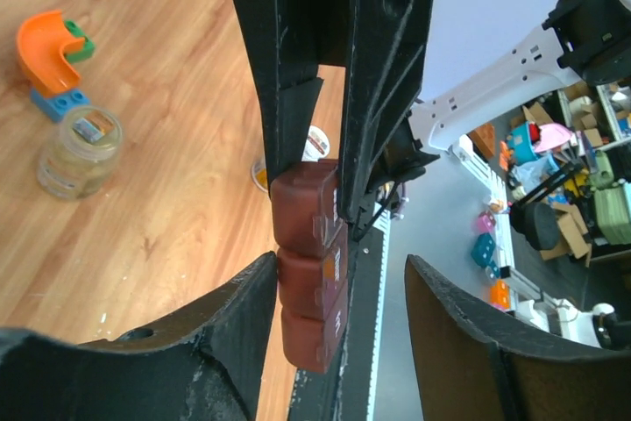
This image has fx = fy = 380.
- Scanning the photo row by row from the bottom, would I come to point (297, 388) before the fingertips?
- Yes.
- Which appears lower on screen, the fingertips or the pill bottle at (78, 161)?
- The fingertips are lower in the photo.
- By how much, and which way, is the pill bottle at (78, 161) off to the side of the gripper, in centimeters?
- That's 20.2cm to the left.
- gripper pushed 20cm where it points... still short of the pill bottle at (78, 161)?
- no
